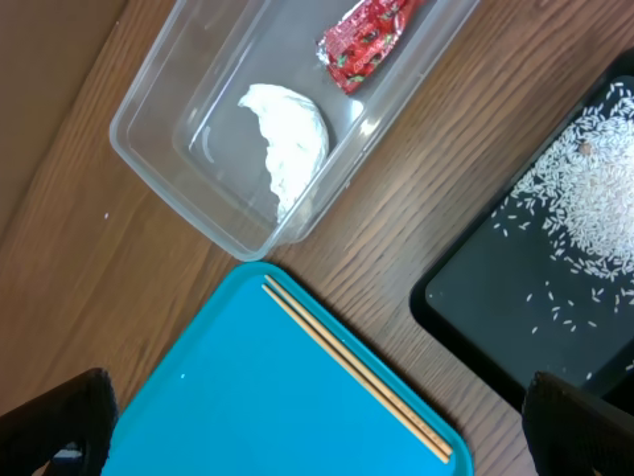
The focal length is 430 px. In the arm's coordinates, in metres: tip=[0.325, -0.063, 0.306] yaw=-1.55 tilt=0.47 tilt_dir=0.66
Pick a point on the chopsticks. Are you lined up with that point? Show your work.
Chopsticks: at (354, 364)
Spot straight below the gripper: (417, 256)
Gap right in the image ≈ -0.057 m
Gap up in the image ≈ -0.106 m
Image right, in the arm's axes = (cos(yaw), sin(yaw)) = (cos(-1.55), sin(-1.55)) = (0.021, -1.000)
Image up, in the arm's axes = (-sin(yaw), cos(yaw)) = (1.000, 0.021)
Move = gap right × image right + gap up × image up = -0.057 × (0.021, -1.000) + (-0.106) × (1.000, 0.021) = (-0.107, 0.055) m
Goal = tip + move = (0.325, -0.063) + (-0.107, 0.055) = (0.218, -0.008) m
Length of the move = √((-0.107)² + 0.055²) = 0.120 m
Lined up (within 0.02 m)? 0.120 ≥ 0.02, so no
